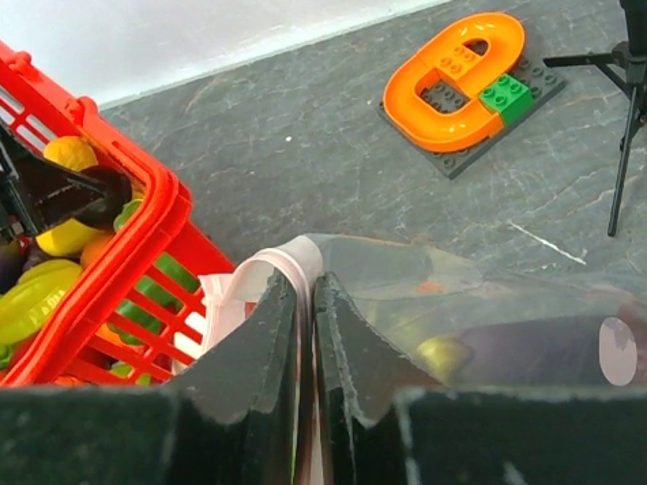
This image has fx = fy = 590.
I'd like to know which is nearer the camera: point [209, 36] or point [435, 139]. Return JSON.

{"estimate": "point [435, 139]"}

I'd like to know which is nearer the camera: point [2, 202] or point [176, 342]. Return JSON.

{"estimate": "point [176, 342]"}

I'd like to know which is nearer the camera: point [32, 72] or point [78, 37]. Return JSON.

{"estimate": "point [32, 72]"}

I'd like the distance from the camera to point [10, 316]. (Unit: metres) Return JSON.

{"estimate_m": 0.507}

